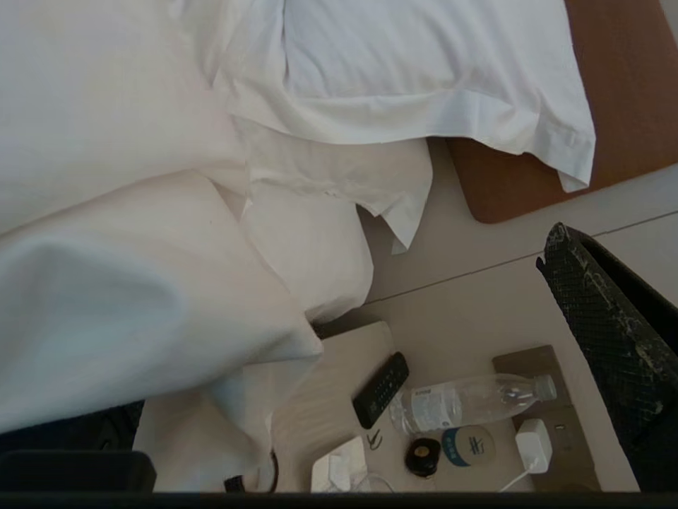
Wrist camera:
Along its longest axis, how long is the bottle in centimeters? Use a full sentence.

The span of the bottle along its longest direction is 24.6 centimetres.

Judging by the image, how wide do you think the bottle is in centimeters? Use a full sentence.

The breadth of the bottle is about 6.5 centimetres.

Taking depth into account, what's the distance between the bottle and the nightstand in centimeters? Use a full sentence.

The estimated distance from the nightstand to the bottle is 20.3 centimetres.

